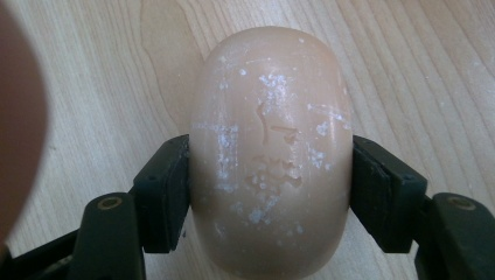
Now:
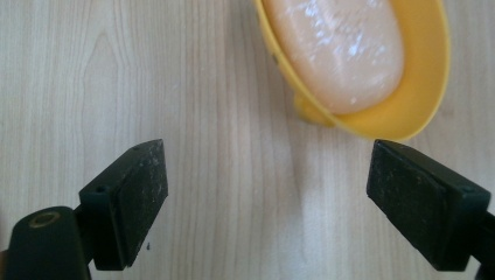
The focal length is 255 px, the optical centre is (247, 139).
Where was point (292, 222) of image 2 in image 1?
out of view
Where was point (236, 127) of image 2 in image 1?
[392, 26]
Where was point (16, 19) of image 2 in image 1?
out of view
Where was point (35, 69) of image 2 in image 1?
[71, 56]
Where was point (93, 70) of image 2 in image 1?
[156, 25]
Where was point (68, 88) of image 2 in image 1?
[129, 64]
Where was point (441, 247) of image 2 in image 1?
on the gripper
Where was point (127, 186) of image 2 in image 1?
on the gripper
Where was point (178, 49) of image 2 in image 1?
out of view
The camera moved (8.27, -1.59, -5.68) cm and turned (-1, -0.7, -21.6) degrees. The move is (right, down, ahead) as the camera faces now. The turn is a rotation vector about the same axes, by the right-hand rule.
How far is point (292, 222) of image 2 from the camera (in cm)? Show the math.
Same point in image 1: out of view, so can't triangulate
Depth by eye ≈ 15.8 cm
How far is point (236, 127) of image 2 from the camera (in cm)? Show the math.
Same point in image 1: (392, 26)
Lens distortion: small
Without the rotation = (392, 26) rotated by (1, 0.7, 21.6) degrees = (430, 83)
Shift in x = 430 - 236 = 194 px
Pixels from centre = 430 - 247 = 183 px
Depth = (focal length · move right - pixels from centre · move ahead) / shift = (255 · 8.27 - 183 · (-5.68)) / 194 = (2108.85 - (-1039.44)) / 194 = 3148.29 / 194 = 16.2 cm
